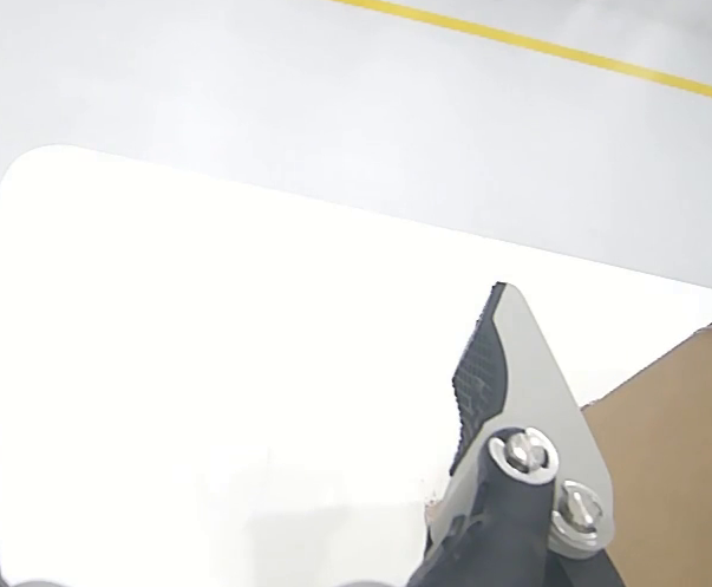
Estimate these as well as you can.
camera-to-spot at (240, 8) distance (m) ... 1.90
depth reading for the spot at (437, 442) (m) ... 0.47
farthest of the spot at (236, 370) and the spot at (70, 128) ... spot at (70, 128)
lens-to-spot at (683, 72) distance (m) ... 2.56
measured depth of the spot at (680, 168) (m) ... 2.11
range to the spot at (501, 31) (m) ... 2.33
